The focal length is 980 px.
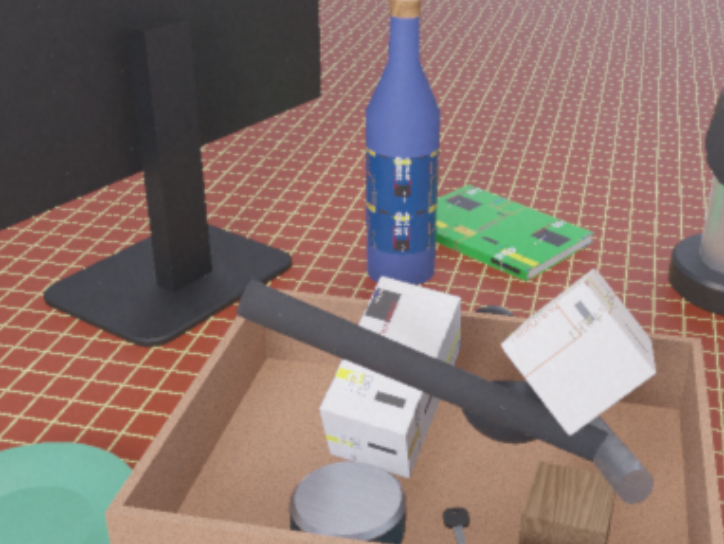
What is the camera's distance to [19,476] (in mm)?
788

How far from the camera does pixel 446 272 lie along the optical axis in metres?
1.085

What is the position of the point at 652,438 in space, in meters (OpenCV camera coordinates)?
(0.250, 0.143, 0.821)

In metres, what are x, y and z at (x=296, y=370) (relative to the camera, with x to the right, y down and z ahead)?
(-0.060, 0.091, 0.917)

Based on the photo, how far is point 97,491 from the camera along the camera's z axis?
2.531 ft

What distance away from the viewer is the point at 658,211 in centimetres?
121.9

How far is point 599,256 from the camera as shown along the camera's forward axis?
3.655ft

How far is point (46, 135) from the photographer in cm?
87.9

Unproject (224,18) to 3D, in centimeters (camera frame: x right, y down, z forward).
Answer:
(-13.8, -25.7, 101.0)

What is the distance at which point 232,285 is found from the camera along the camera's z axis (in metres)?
1.042

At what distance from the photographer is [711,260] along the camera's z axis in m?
1.013

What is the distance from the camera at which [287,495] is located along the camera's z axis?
770 mm
